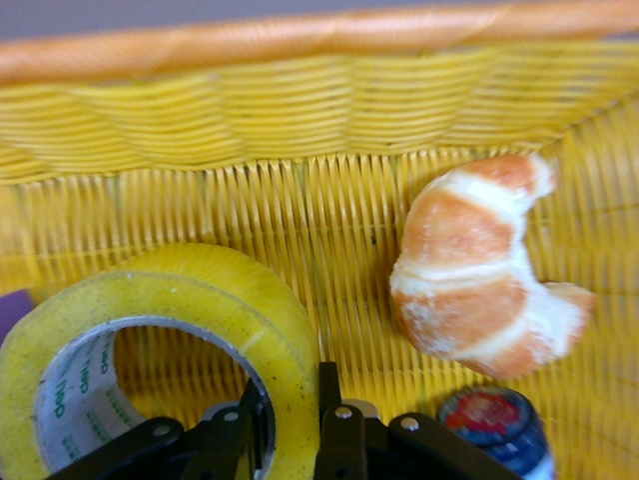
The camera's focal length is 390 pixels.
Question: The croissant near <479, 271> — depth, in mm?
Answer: 147 mm

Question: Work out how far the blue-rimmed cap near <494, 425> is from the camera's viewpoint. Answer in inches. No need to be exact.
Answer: 7 in

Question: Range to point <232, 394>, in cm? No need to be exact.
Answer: 20 cm

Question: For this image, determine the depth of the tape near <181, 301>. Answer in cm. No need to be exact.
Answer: 11 cm

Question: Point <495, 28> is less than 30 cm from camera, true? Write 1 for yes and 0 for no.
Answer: 1

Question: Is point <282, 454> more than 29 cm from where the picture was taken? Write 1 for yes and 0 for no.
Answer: 0

